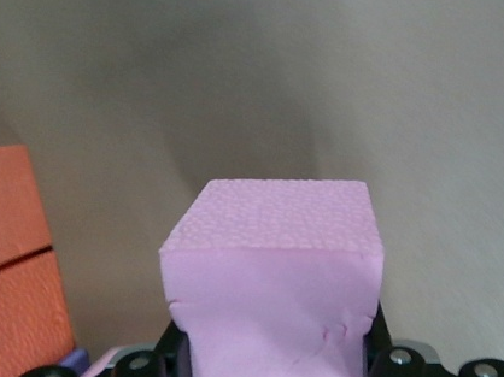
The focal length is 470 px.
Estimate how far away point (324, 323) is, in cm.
12.5
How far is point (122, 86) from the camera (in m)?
0.261
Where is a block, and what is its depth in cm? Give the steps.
Location: (270, 263)
Edge pixels: (169, 305), (376, 305)
Span in pixels = 376 - 169 = 207 px
Physical span ~ 5.6 cm
Distance = focal length * physical span / span in pixels = 470 * 5.6 / 207 = 12.7 cm
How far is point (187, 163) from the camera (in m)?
0.259
